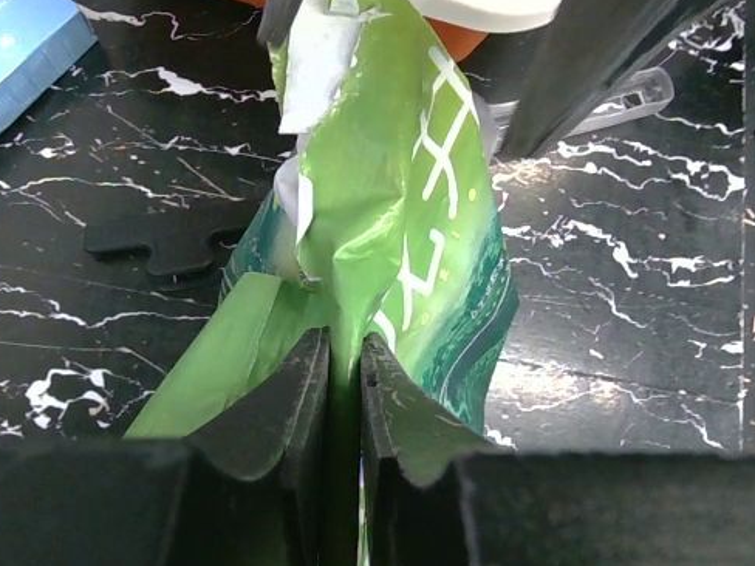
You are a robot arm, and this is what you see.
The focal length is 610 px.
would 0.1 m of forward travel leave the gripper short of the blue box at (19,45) yes
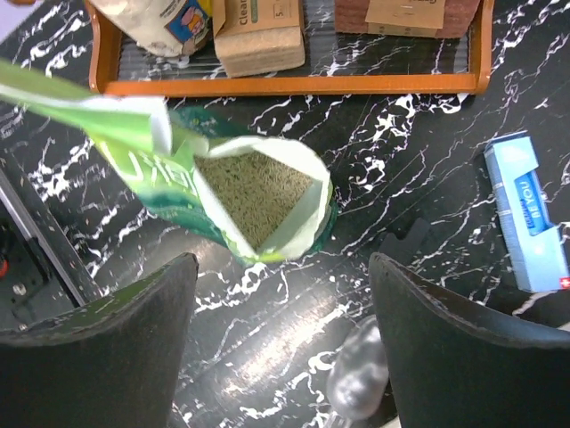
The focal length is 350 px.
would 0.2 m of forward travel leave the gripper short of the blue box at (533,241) no
